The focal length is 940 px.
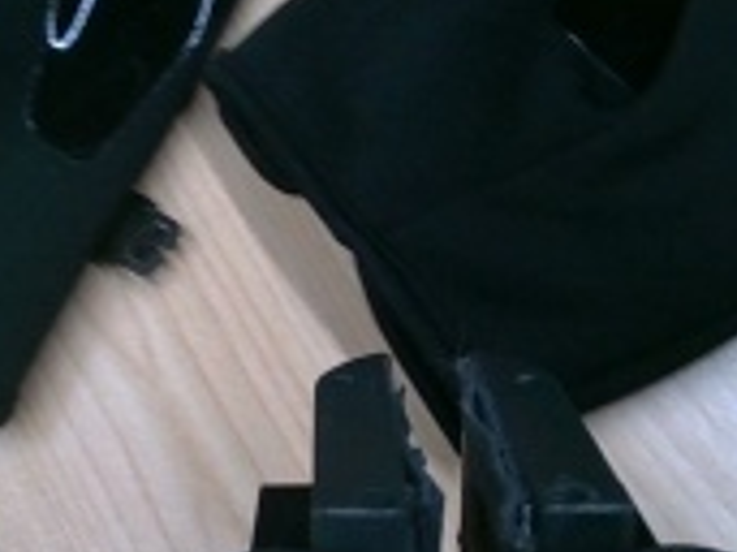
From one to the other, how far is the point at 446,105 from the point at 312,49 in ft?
0.083

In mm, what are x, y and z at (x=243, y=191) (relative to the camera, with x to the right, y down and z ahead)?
(-22, -15, 169)

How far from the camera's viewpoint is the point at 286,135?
0.511ft

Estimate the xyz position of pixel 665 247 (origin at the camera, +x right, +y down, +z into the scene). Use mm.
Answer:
(47, -4, 152)

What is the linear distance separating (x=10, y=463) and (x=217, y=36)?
83 mm

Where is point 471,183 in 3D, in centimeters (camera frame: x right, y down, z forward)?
(1.6, -1.5, 15.3)

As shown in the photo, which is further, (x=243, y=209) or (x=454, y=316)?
(x=243, y=209)

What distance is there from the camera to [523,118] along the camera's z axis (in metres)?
0.156

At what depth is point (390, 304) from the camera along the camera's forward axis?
0.487 ft

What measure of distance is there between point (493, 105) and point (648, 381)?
51 millimetres

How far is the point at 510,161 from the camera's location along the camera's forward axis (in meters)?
0.154

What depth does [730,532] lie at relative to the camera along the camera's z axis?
14.9cm

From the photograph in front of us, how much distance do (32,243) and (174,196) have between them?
0.027 m

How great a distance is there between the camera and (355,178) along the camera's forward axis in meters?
0.152

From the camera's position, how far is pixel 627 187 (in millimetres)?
154

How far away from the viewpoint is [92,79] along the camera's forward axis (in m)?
0.164

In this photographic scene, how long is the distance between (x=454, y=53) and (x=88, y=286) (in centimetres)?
7.4

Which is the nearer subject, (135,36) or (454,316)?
(454,316)

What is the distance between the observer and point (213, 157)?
17.1 cm

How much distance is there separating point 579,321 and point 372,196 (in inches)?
1.50
